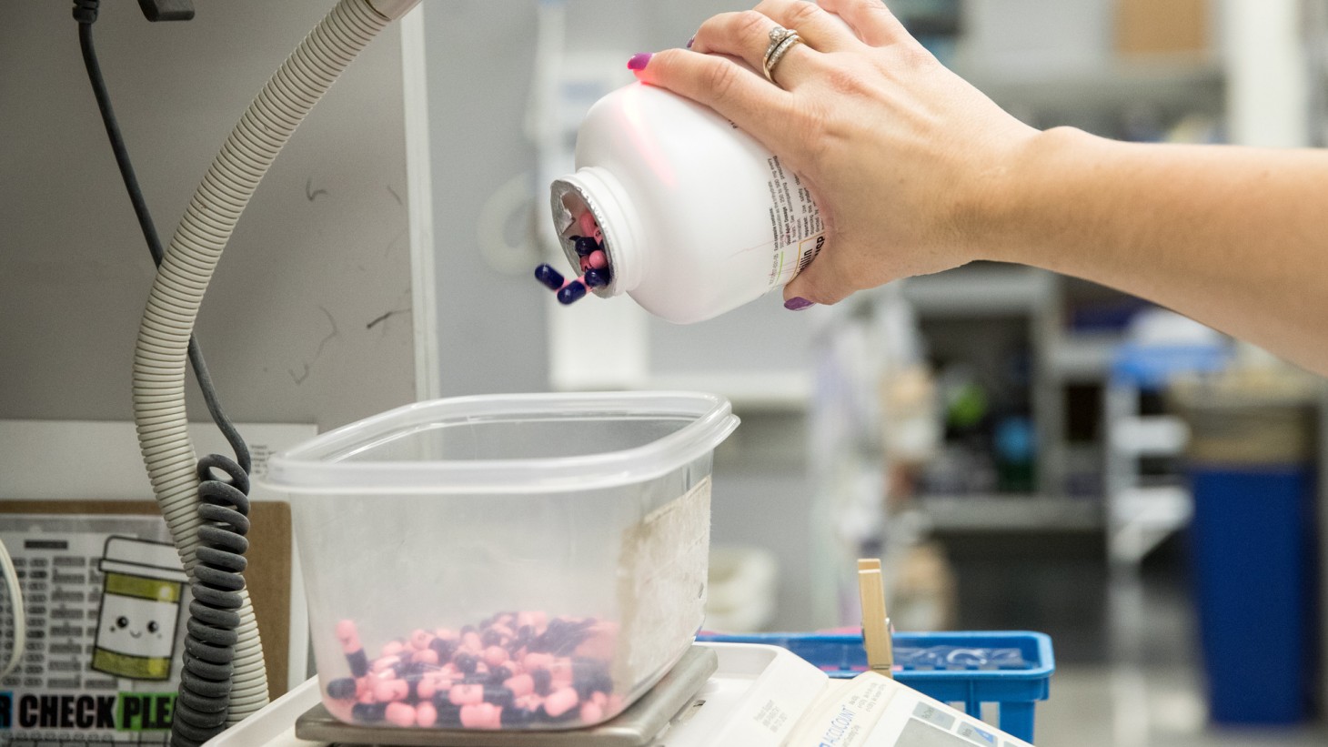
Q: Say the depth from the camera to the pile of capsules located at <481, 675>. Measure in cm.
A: 65.9 centimetres.
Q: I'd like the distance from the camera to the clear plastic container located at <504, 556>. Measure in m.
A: 0.661 metres.
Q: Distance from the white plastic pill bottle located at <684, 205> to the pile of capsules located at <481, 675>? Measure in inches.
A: 7.6 inches.
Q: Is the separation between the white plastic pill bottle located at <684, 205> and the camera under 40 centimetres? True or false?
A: False.
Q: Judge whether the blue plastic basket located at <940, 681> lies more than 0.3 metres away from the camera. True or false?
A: True.
